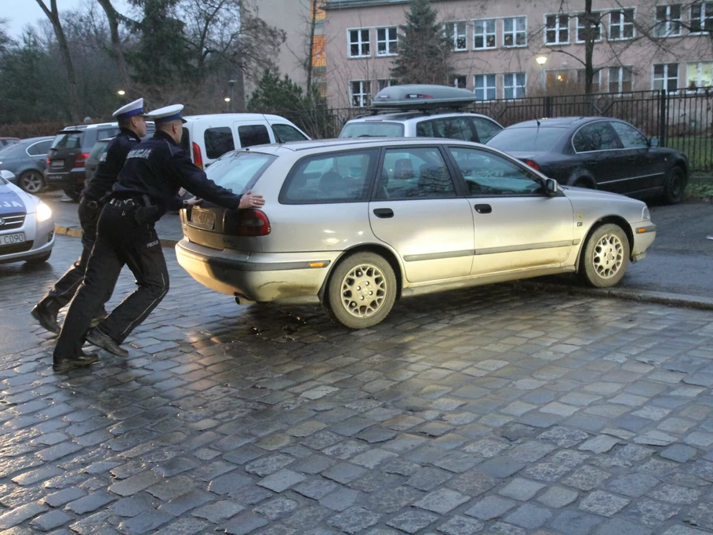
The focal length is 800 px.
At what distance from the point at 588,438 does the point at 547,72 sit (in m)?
41.0

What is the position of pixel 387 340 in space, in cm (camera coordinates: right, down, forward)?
(26, 60, 661)

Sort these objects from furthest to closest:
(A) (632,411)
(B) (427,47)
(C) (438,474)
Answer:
(B) (427,47) > (A) (632,411) > (C) (438,474)

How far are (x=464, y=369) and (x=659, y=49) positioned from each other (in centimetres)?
1879

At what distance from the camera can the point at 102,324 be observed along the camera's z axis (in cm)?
621

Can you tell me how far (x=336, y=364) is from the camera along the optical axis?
601 cm

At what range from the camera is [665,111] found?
1680 cm

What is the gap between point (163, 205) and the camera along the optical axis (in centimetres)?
614

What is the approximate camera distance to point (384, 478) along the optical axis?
4.08 metres

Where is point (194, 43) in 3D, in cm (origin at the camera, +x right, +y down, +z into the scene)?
(-888, -1231, 4419)

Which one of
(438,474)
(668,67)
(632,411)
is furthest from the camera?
(668,67)

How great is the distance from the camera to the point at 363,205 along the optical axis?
682 centimetres

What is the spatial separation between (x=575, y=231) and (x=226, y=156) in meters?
3.47

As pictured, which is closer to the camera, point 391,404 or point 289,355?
point 391,404

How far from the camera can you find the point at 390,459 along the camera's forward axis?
169 inches

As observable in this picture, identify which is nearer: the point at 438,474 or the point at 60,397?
the point at 438,474

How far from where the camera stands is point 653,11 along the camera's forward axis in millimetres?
26111

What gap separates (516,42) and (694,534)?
5328 centimetres

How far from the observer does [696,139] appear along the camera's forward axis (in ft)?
53.7

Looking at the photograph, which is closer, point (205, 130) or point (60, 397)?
point (60, 397)

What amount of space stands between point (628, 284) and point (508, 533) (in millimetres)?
5398

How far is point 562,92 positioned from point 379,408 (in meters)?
29.6

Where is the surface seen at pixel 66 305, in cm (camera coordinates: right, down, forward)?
(-274, 36, 759)
